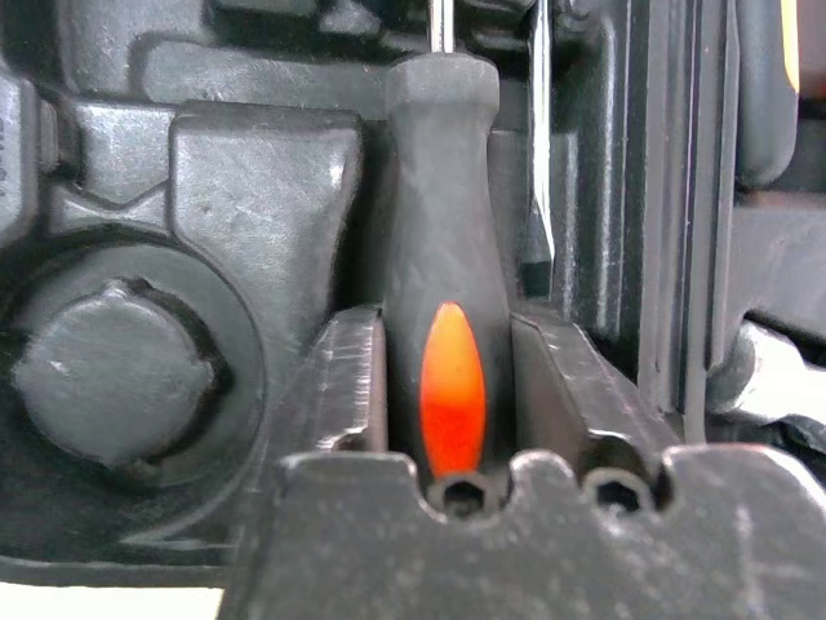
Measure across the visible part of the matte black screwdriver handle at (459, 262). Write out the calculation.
Real size ≈ 1.8 cm
Edges: (389, 266), (500, 261)
Size in pixels = √((500 − 389)² + (266 − 261)²) = 111 px
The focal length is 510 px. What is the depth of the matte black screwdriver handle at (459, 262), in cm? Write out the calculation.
Distance from the camera = focal length × real size ÷ size in pixels = 510 × 1.8 ÷ 111 = 8.3 cm
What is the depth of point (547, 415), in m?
0.07
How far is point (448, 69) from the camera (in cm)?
8.1
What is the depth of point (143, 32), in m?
0.09
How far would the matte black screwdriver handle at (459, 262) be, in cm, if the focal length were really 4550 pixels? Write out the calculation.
Distance from the camera = focal length × real size ÷ size in pixels = 4550 × 1.8 ÷ 111 = 73.8 cm
